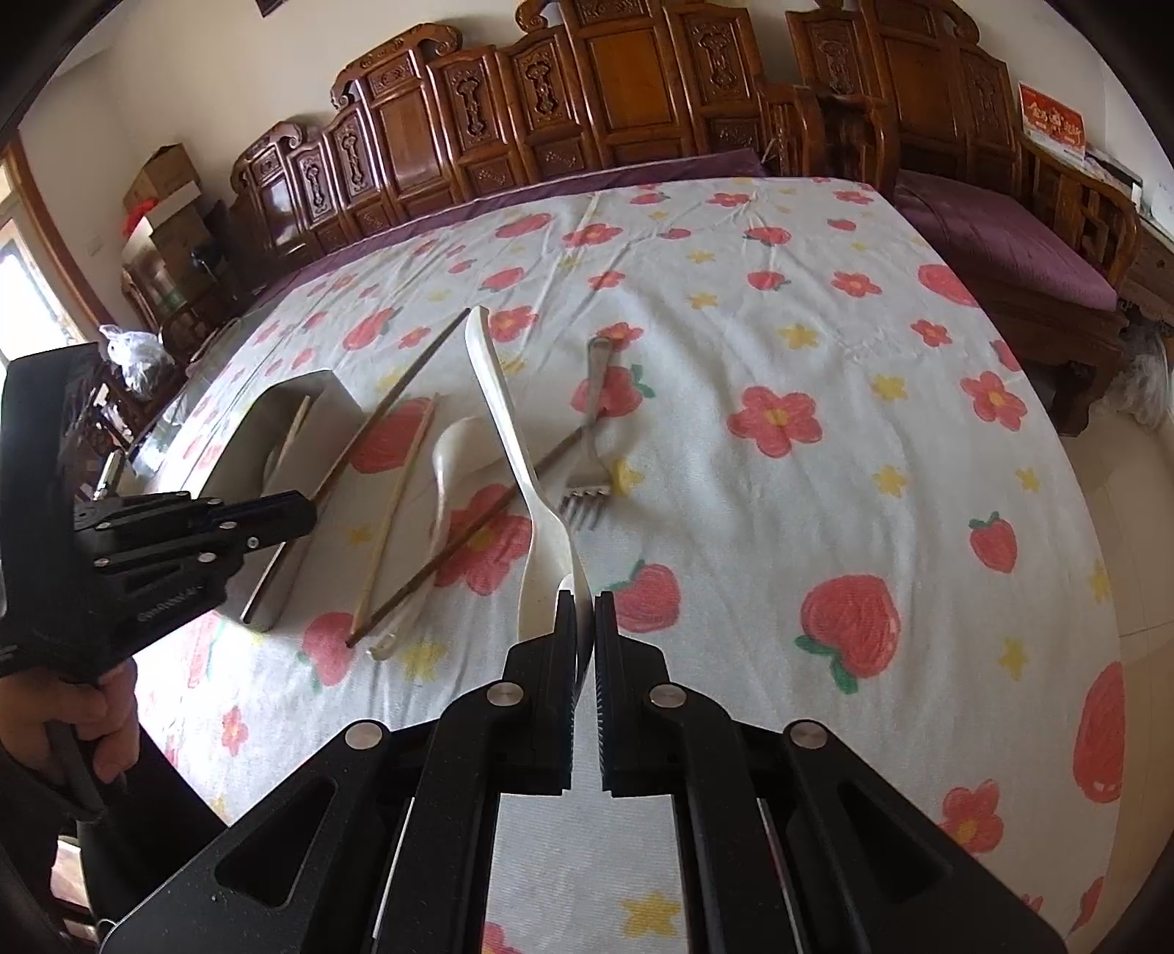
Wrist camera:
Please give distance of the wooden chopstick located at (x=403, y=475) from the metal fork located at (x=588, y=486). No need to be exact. It's about 13cm.
